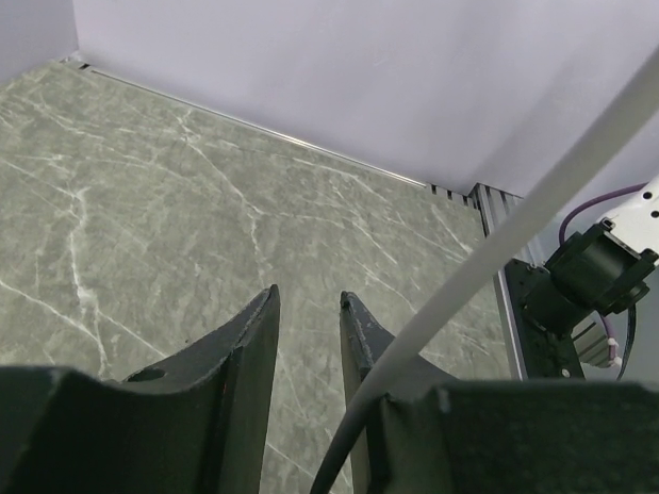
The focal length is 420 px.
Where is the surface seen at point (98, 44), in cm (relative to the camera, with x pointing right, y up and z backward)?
(-37.6, 33.0, -66.9)

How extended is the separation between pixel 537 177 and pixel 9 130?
2.540ft

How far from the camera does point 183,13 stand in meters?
0.62

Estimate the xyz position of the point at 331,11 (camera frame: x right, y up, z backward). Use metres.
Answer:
(0.003, 0.337, -0.593)

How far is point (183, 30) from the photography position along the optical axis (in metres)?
0.64

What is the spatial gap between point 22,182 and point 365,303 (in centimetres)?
39.1

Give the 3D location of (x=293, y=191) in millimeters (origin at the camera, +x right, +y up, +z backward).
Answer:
(-49, 76, -568)

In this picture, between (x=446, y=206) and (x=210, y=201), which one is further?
(x=446, y=206)

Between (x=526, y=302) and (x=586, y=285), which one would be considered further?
(x=526, y=302)

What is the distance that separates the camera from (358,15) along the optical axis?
0.59m

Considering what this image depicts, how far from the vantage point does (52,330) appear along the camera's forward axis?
13.31 inches

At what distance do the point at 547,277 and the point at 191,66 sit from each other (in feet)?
2.01

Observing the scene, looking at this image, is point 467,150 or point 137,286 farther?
point 467,150

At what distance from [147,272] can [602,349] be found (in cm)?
54.3

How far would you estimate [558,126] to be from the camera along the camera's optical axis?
655mm

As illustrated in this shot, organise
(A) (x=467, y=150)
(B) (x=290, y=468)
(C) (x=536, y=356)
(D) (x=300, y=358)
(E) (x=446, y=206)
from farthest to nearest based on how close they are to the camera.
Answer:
(A) (x=467, y=150), (E) (x=446, y=206), (C) (x=536, y=356), (D) (x=300, y=358), (B) (x=290, y=468)

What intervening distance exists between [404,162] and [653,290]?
0.45 metres

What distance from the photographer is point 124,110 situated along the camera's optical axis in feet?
1.92

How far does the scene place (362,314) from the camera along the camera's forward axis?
4.50 inches

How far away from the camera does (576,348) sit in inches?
20.16

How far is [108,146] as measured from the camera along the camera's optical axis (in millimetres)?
519

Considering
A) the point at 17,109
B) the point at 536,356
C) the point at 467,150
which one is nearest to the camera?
the point at 536,356

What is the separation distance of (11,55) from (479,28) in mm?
642
